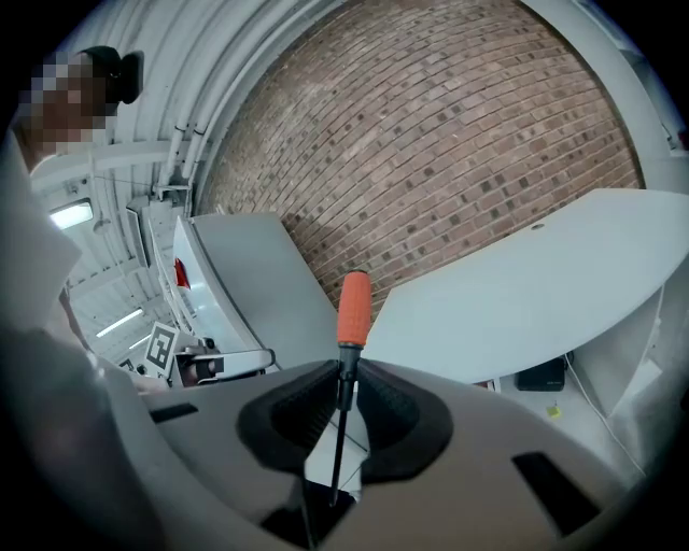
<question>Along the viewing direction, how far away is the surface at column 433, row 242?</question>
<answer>I'd say 694 millimetres.</answer>
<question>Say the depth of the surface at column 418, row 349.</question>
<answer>The depth is 356 millimetres.</answer>
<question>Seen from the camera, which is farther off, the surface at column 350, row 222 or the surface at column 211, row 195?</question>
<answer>The more distant is the surface at column 211, row 195.</answer>
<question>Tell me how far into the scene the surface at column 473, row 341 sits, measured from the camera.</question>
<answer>Its depth is about 272 millimetres.</answer>
